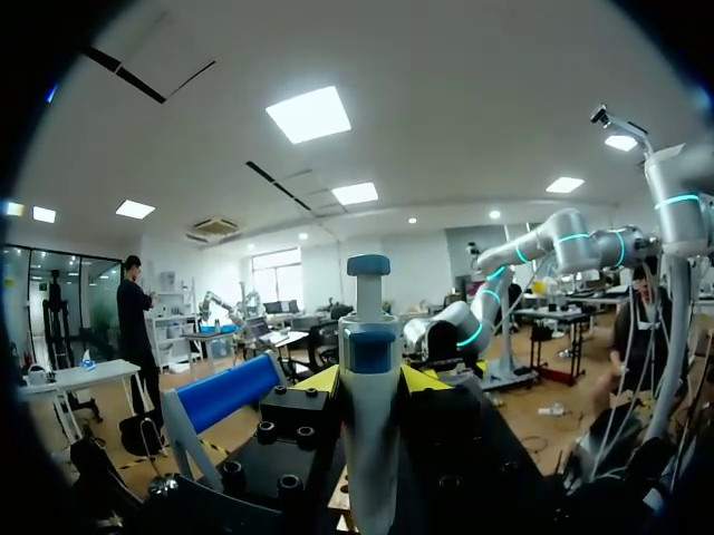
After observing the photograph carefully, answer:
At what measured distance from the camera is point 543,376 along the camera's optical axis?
6.412ft

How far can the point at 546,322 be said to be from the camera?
12.179 ft

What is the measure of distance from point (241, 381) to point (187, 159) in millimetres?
2523

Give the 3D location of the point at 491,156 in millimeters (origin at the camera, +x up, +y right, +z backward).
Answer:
(1565, 1558, -2434)

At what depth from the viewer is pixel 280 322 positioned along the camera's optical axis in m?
5.493

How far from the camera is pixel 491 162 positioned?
2582 millimetres

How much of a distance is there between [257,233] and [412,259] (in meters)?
3.523

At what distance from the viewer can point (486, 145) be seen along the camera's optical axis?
2202 millimetres

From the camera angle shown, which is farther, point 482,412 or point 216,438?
point 216,438

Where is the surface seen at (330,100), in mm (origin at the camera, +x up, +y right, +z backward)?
(1382, -295, -1434)

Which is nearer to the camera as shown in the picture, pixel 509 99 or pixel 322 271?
pixel 509 99

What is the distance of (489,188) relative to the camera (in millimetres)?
3456

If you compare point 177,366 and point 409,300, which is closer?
point 177,366

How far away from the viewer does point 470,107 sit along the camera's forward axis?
159.2 centimetres

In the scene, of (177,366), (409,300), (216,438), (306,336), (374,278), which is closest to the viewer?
(374,278)

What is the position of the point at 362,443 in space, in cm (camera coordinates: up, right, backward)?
(-6.5, -0.3, -7.8)

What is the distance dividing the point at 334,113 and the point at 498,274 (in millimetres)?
1749

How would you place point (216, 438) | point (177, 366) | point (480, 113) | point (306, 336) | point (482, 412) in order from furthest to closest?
point (177, 366)
point (306, 336)
point (480, 113)
point (216, 438)
point (482, 412)

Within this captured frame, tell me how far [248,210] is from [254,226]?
0.912 m

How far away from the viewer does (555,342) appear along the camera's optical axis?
2.979m

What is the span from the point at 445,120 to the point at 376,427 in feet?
8.156

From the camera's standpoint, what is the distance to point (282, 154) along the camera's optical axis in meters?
2.129

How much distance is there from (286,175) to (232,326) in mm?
2319
